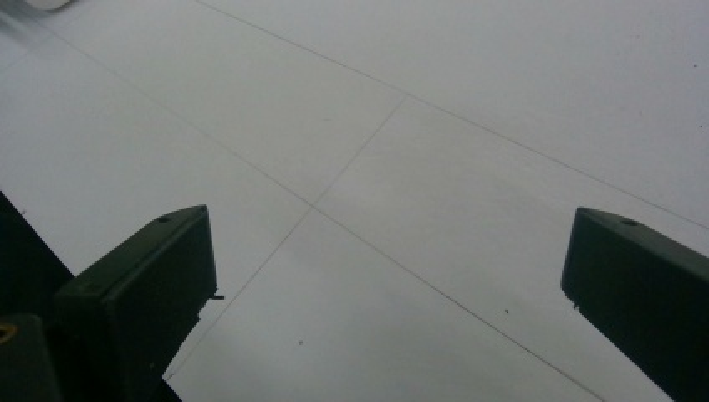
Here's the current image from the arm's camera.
Question: Which is closer to where the photo was taken from, pixel column 52, row 61 or pixel column 392, row 39?
Answer: Pixel column 392, row 39.

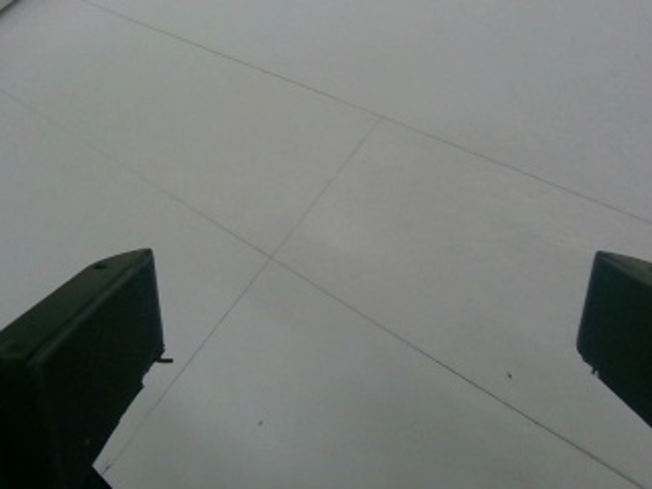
Question: Which is closer to where the photo was taken from, pixel column 428, row 174 or pixel column 492, row 25?
Answer: Pixel column 428, row 174.

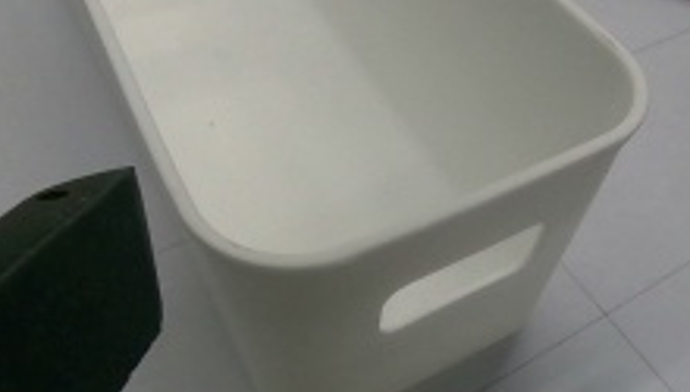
Question: Which is closer to where the photo was taken from, pixel column 377, row 283 or pixel column 547, row 1?
Answer: Pixel column 377, row 283.

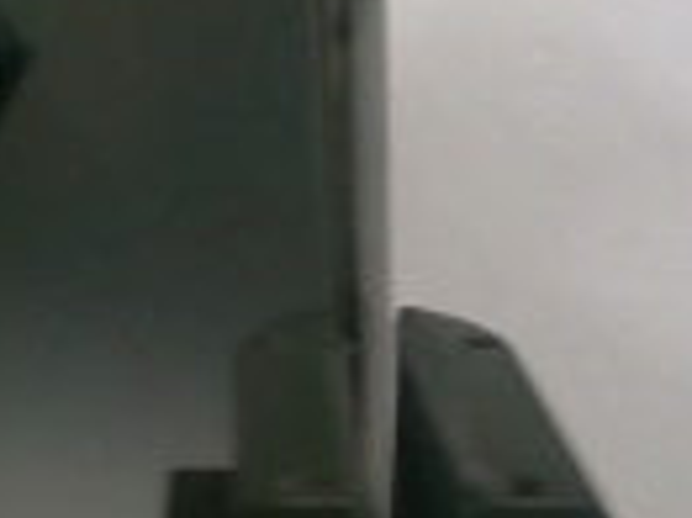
Question: Which is closer to where the photo was taken from, pixel column 536, row 515 or pixel column 451, row 7?
Answer: Pixel column 536, row 515.

